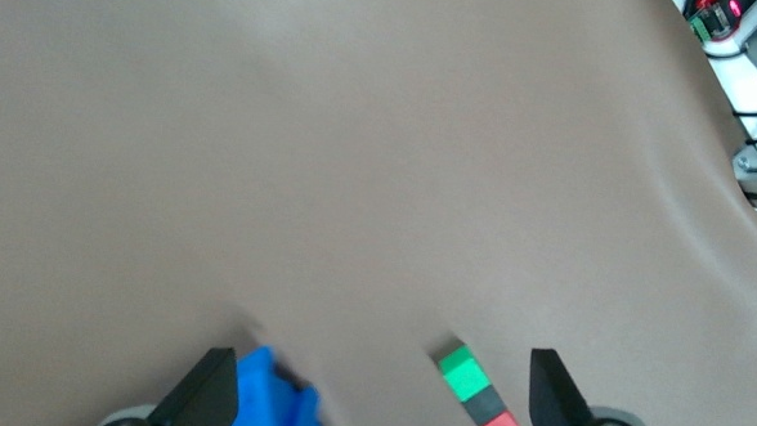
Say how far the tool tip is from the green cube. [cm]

39.3cm

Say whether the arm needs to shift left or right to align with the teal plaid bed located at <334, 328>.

I can't tell, because I don't see any teal plaid bed.

